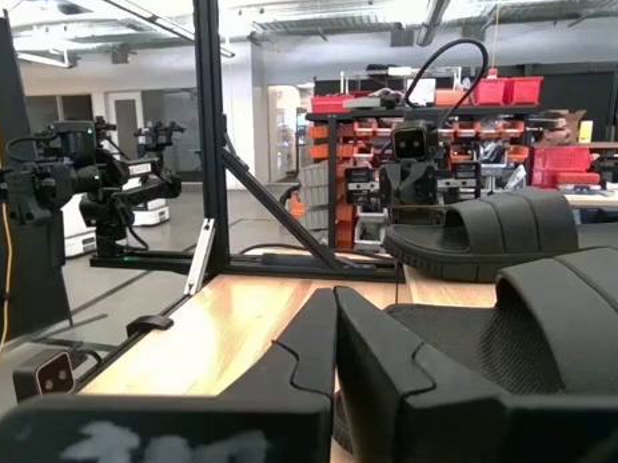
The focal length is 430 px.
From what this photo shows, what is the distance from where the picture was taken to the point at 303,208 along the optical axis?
301.9 centimetres

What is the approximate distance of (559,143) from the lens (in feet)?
7.444

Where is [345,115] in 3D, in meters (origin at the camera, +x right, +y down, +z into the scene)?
(0.197, -0.649, 2.417)

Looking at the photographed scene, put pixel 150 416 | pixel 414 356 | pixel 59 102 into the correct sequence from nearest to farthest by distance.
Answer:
pixel 150 416 < pixel 414 356 < pixel 59 102

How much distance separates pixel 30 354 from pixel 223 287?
1.942 metres

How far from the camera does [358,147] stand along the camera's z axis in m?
2.454

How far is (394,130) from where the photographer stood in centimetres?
61.6

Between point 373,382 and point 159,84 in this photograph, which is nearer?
point 373,382

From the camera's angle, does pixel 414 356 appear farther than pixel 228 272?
No

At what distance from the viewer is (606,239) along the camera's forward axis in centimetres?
33.1

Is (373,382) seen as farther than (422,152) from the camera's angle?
No

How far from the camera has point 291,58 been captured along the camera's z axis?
15.839 ft

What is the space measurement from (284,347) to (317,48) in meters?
5.154

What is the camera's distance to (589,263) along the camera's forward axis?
18.1 cm

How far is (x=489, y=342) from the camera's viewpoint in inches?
7.96

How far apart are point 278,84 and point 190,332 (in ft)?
15.361

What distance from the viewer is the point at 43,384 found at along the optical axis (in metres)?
0.387

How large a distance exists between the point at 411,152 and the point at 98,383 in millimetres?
488

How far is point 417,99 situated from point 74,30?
165.38 inches

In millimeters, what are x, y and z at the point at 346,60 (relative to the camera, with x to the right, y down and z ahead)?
(406, -1890, 4773)

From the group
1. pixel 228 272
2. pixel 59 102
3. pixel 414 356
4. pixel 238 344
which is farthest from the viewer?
pixel 59 102

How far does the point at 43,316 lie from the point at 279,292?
2.148m

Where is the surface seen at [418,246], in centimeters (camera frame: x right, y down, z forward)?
(8.2, 1.1, 32.9)
